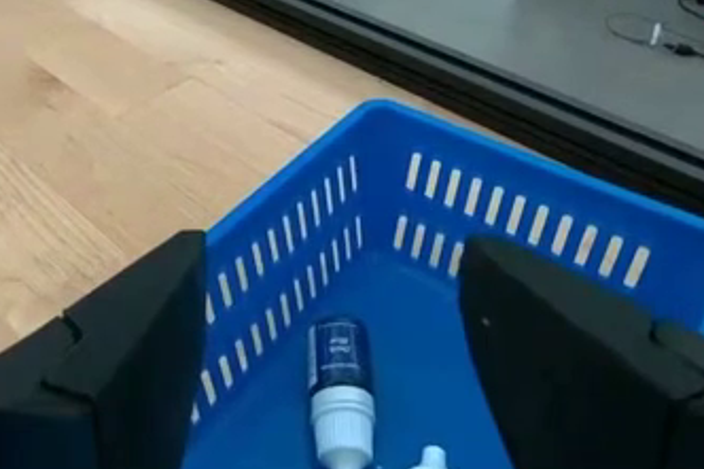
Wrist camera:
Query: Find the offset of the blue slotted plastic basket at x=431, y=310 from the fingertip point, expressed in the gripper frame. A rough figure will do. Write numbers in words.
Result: Right: four centimetres, down: eight centimetres and forward: ten centimetres
